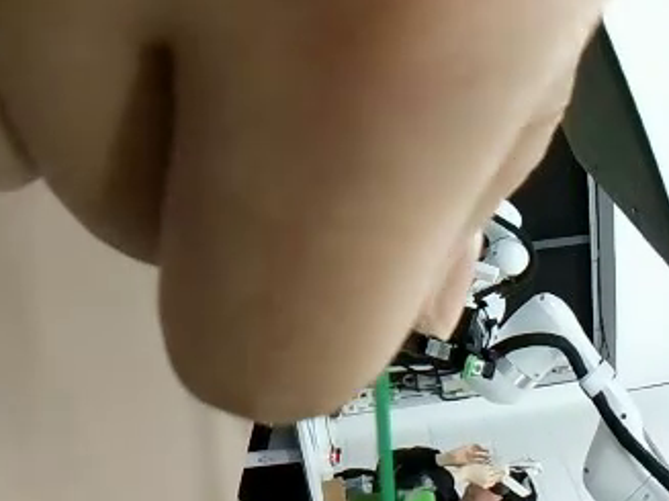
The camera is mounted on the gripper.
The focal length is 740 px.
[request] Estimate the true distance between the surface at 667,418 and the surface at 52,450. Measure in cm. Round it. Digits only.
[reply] 501
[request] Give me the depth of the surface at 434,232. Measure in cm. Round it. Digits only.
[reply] 8
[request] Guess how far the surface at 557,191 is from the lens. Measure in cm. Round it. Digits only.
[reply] 503
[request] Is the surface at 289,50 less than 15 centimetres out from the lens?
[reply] yes
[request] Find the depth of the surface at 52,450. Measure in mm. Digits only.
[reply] 362
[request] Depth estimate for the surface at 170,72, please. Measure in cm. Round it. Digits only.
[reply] 8
